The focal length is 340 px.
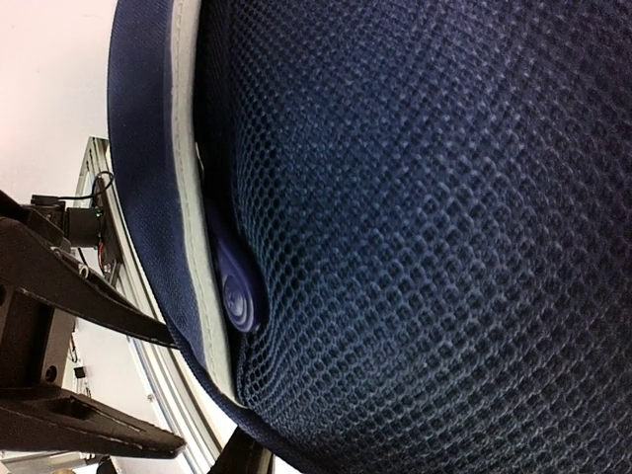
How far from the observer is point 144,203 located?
0.270ft

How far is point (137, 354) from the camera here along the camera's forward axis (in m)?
0.386

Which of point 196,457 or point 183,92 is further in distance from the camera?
point 196,457

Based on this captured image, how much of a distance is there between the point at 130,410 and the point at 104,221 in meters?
0.298

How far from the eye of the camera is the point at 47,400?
0.300 feet

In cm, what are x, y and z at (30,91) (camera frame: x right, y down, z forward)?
(-45.7, -24.0, 39.1)

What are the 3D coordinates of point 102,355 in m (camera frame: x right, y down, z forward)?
(-0.392, 0.224, 0.538)

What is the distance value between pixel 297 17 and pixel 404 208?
0.035 meters

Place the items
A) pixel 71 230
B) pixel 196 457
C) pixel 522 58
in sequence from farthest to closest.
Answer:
pixel 71 230
pixel 196 457
pixel 522 58

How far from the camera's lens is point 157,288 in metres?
0.090

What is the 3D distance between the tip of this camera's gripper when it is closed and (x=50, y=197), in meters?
0.487

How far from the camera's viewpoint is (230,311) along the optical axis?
66 millimetres

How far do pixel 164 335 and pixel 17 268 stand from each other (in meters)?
0.055

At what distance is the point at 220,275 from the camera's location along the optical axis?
0.066m

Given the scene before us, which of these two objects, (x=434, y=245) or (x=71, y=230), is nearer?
(x=434, y=245)

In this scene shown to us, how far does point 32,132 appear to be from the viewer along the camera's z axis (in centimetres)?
44.3

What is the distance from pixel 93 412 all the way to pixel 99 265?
43.4 cm

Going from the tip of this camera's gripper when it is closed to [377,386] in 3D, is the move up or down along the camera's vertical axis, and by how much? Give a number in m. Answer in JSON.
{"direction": "up", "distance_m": 0.028}

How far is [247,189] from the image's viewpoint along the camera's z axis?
6.0 cm

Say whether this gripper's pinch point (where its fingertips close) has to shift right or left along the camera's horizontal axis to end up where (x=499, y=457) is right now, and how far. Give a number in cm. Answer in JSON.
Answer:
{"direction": "right", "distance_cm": 2.7}

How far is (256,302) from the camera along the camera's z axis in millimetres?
61

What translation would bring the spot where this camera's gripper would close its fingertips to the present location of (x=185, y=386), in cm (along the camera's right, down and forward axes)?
(-13.5, 10.9, 23.3)

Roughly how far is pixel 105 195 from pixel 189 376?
12.97 inches

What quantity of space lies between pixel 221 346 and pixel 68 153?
65.6 cm

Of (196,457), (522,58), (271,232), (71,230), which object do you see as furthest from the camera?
(71,230)

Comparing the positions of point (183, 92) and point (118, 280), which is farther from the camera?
point (118, 280)

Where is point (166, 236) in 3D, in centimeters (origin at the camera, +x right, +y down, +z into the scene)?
(-3.3, 0.0, 7.5)
